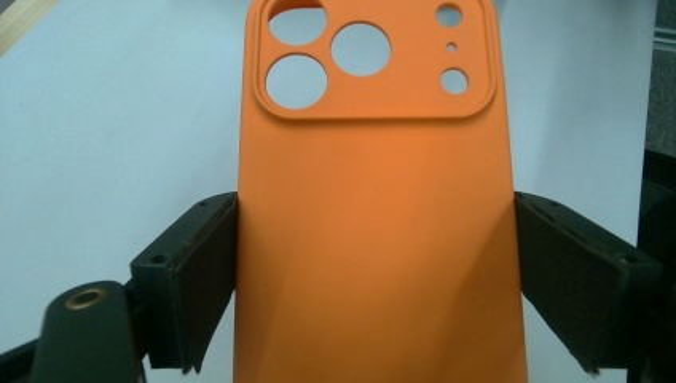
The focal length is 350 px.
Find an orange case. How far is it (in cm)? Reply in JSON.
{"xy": [378, 288], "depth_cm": 8.1}
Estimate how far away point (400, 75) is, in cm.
8.8
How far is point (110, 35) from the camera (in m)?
0.30
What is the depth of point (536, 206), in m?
0.08
